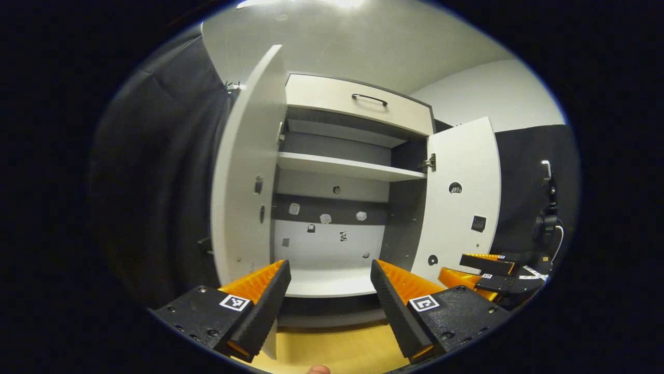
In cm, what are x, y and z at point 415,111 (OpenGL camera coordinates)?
(27.9, 29.8, -45.1)

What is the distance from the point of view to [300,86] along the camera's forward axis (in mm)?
382

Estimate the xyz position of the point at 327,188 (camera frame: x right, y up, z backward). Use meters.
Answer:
(-0.019, 0.003, -0.665)

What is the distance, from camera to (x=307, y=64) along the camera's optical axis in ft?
3.958

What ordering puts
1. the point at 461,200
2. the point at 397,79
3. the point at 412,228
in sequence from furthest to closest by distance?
the point at 397,79 → the point at 412,228 → the point at 461,200

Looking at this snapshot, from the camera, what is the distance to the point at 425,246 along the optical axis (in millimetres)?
428

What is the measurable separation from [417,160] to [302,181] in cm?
44.7

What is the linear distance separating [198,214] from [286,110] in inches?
27.68

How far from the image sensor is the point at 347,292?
0.435 meters

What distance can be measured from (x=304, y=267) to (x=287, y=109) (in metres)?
0.667

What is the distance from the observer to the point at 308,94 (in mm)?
386

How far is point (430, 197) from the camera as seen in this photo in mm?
450

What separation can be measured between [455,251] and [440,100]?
5.503 feet

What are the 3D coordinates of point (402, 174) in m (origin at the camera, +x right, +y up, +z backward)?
(0.214, 0.051, -0.471)

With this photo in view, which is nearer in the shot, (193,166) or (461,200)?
(461,200)

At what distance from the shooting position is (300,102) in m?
0.382

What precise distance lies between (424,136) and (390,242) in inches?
18.90

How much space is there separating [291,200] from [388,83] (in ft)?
6.010

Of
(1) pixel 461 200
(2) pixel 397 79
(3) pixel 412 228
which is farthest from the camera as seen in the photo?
(2) pixel 397 79

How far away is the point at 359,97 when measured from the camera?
1.360 feet

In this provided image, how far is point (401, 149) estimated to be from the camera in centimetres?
63.3

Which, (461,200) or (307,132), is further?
(307,132)

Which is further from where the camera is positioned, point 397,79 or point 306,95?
point 397,79
